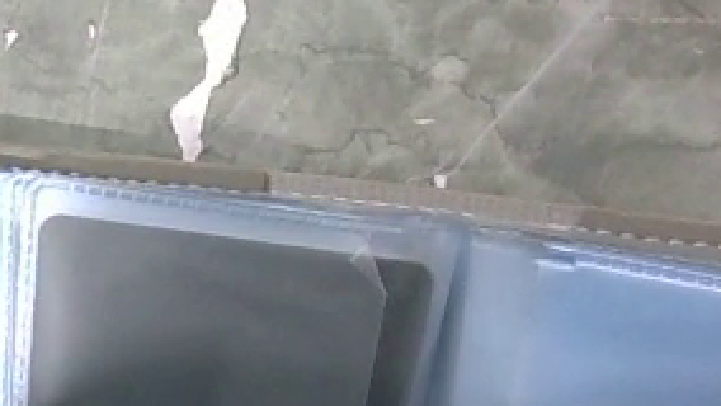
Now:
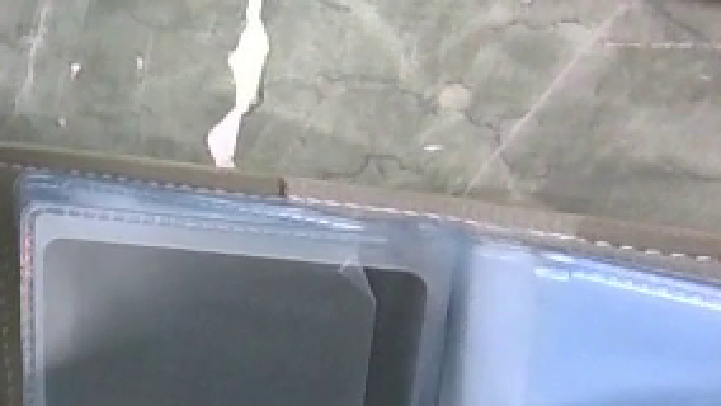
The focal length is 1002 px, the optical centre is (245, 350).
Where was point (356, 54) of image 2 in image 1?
[344, 25]
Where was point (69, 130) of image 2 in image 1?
[0, 106]
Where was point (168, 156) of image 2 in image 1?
[123, 134]
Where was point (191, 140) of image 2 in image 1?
[151, 115]
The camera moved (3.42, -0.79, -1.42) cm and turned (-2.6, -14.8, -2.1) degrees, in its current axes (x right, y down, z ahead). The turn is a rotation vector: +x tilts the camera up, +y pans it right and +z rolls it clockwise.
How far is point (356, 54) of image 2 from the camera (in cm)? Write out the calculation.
Same point in image 1: (344, 25)
Lens distortion: small
With the camera's turn undone = (344, 25) rotated by (2.6, 14.8, 2.1) degrees = (637, -40)
Disparity in x = 637 - 356 = 281 px
Pixels from centre = 637 - 245 = 392 px
Depth = (focal length × move right - pixels from centre × move ahead) / disparity = (1002 × 3.42 - 392 × (-1.42)) / 281 = (3426.84 - (-556.64)) / 281 = 3983.48 / 281 = 14.2 cm
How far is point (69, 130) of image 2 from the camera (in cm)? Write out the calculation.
Same point in image 1: (0, 106)
Lens distortion: small
With the camera's turn undone = (0, 106) rotated by (2.6, 14.8, 2.1) degrees = (272, 61)
Disparity in x = 272 - 69 = 203 px
Pixels from centre = 272 - 245 = 27 px
Depth = (focal length × move right - pixels from centre × move ahead) / disparity = (1002 × 3.42 - 27 × (-1.42)) / 203 = (3426.84 - (-38.34)) / 203 = 3465.18 / 203 = 17.1 cm
